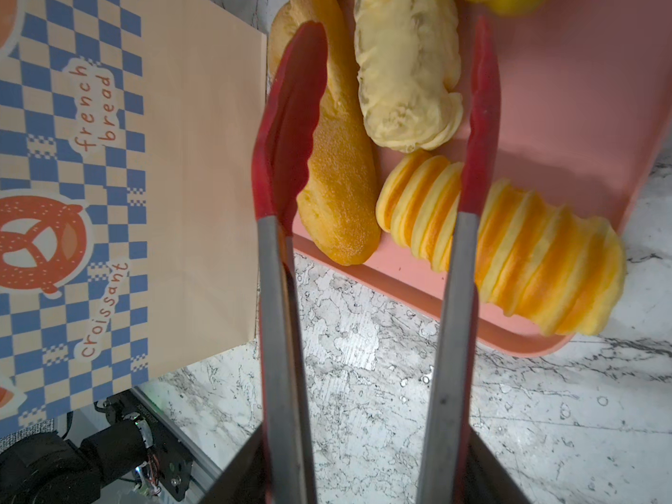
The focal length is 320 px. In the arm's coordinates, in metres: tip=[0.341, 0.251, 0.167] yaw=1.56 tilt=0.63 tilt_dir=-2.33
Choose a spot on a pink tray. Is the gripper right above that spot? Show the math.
Pink tray: at (598, 59)
Spot straight below the gripper: (362, 437)
Error right in the picture: about 0.075 m
Error up in the picture: about 0.149 m
Picture right, in the arm's axes = (cos(yaw), sin(yaw)) = (cos(1.56), sin(1.56)) = (0.011, 1.000)
Picture up, in the arm's axes = (-sin(yaw), cos(yaw)) = (-1.000, 0.011)
Move = error right * picture right + error up * picture up = 0.075 * (0.011, 1.000) + 0.149 * (-1.000, 0.011) = (-0.148, 0.077) m
New position = tip + move = (0.341, 0.251) + (-0.148, 0.077) = (0.193, 0.328) m
Length of the move = sqrt((-0.148)^2 + 0.077^2) = 0.167 m
Lined up (within 0.02 m)? 0.167 >= 0.02, so no
